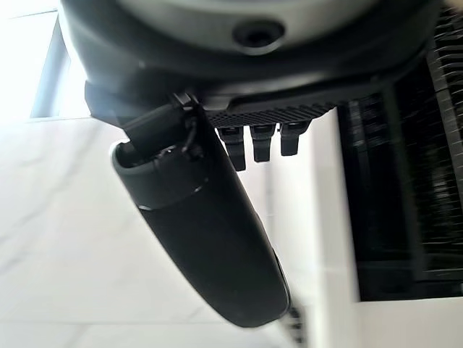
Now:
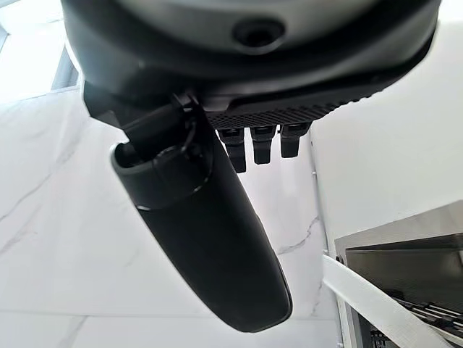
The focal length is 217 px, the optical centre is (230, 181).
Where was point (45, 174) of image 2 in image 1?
[26, 198]
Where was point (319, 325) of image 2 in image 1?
[260, 330]
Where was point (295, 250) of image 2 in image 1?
hidden
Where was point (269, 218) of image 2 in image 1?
hidden
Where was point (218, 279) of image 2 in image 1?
on the gripper
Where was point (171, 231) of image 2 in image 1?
on the gripper
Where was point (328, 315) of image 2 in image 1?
hidden
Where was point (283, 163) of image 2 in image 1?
hidden
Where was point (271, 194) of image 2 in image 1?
hidden
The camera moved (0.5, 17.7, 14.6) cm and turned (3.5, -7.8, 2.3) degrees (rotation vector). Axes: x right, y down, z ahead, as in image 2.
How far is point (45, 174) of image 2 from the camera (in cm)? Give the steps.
In image 1: (26, 198)
Lens distortion: small
Without the rotation = (26, 198) rotated by (-3.5, 7.8, -2.3) degrees = (75, 216)
Parallax in y = 216 - 174 = 42 px
Pixels from centre = 216 - 181 = 35 px
Depth = (focal length * move down - pixels from centre * move ahead) / parallax = (217 * 17.7 - 35 * 14.6) / 42 = (3840.9 - 511) / 42 = 3329.9 / 42 = 79.3 cm
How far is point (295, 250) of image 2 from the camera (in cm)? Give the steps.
In image 1: hidden, so can't triangulate
Depth ≈ 53.9 cm
